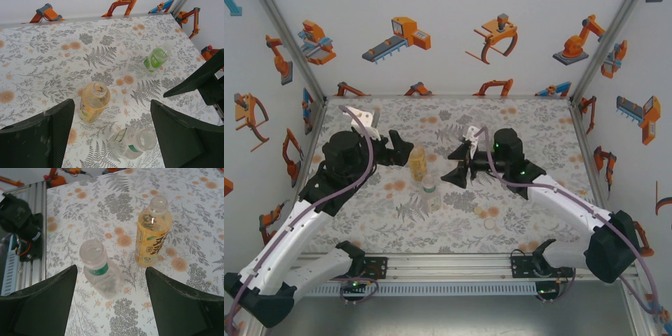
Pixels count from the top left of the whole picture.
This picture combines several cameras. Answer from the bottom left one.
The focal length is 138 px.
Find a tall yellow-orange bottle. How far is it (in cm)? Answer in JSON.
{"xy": [152, 234], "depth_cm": 24.5}
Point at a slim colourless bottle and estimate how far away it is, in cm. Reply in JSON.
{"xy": [98, 267], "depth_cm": 20.8}
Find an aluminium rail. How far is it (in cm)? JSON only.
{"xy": [38, 201], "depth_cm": 57.4}
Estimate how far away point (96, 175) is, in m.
0.680
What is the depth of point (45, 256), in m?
0.440
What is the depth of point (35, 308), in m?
0.070
